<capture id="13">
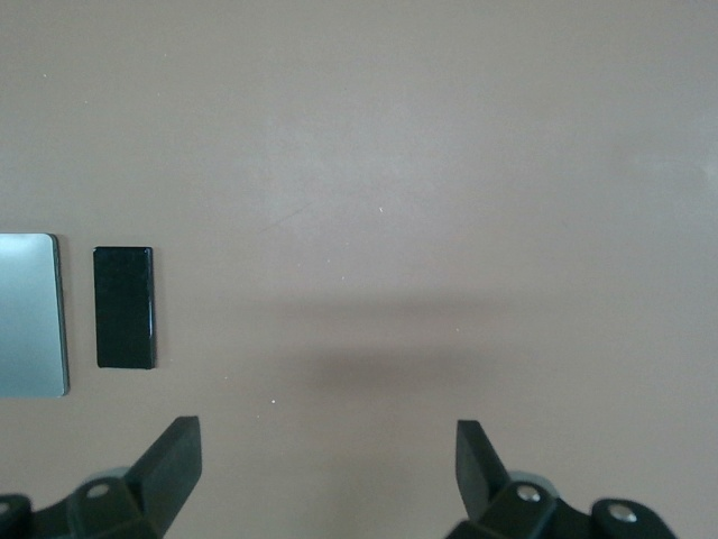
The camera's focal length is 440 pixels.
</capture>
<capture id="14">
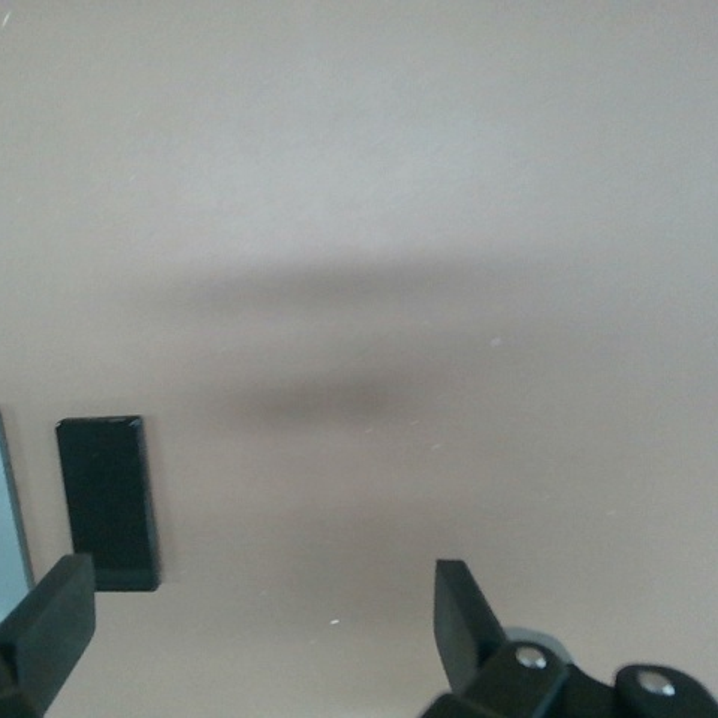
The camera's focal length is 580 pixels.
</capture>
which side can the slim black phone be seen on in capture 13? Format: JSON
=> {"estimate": "left"}
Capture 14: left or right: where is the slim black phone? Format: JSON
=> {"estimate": "left"}
